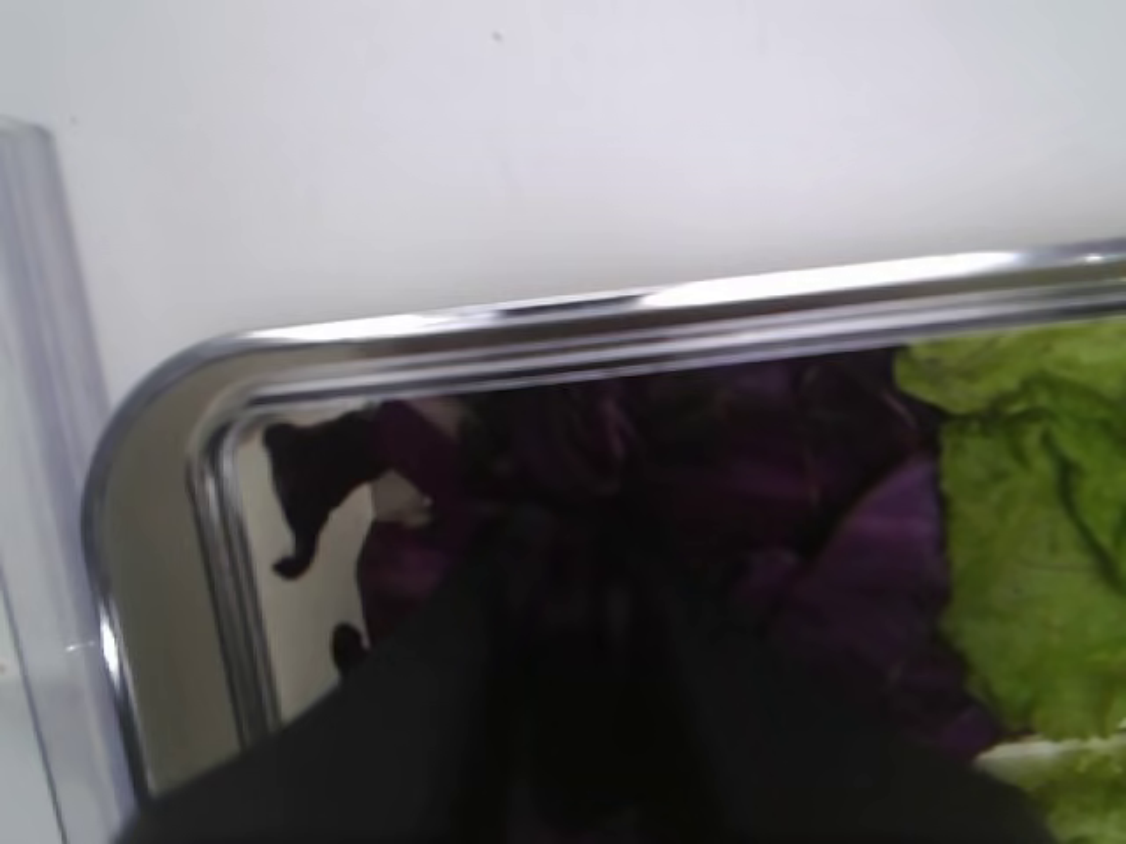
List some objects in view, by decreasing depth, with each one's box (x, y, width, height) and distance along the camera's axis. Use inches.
- clear plastic container: [0, 120, 132, 724]; 6.2 in
- green lettuce leaf: [897, 324, 229, 414]; 4.9 in
- purple cabbage: [266, 350, 733, 410]; 4.7 in

